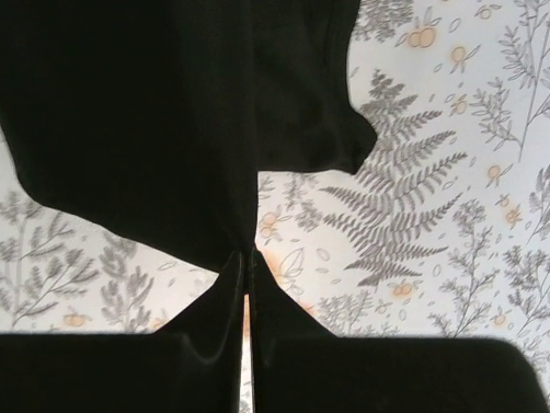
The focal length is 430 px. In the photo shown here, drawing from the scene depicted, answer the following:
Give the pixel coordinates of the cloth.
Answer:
[152, 88]

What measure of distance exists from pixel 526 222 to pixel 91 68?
0.314 metres

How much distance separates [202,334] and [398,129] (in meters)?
0.238

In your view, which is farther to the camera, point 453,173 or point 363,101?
point 453,173

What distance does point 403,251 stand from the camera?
0.323 meters

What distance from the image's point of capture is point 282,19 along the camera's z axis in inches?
9.25

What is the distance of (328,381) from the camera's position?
0.032 metres

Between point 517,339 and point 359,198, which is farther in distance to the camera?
point 517,339

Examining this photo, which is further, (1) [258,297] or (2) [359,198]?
(2) [359,198]

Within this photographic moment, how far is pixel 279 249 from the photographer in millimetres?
306

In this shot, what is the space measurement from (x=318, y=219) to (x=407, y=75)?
0.109 metres

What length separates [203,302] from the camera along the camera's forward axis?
9.5 cm

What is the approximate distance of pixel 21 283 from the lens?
287mm

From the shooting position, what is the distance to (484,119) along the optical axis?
290 millimetres

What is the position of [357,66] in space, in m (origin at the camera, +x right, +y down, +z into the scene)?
(0.050, -0.085, 0.263)

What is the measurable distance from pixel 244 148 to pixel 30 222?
177 millimetres

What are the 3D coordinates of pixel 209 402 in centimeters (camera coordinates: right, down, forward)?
(-0.8, 2.4, 5.3)

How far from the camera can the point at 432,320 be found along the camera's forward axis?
35.4cm
